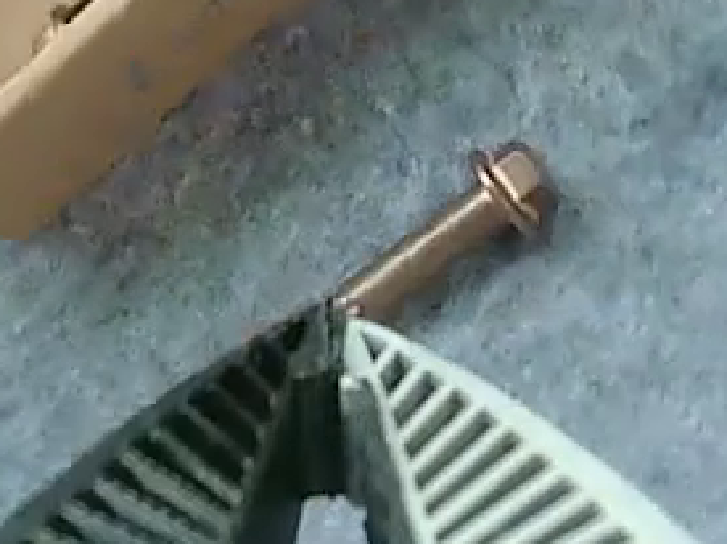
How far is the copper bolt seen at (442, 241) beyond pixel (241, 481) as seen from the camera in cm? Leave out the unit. 11.9
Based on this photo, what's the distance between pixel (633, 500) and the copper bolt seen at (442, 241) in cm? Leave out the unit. 12.7
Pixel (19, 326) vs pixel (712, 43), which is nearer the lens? pixel (712, 43)
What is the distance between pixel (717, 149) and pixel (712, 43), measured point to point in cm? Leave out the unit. 2.0
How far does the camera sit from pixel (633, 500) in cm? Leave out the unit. 9.9
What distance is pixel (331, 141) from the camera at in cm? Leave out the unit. 24.0
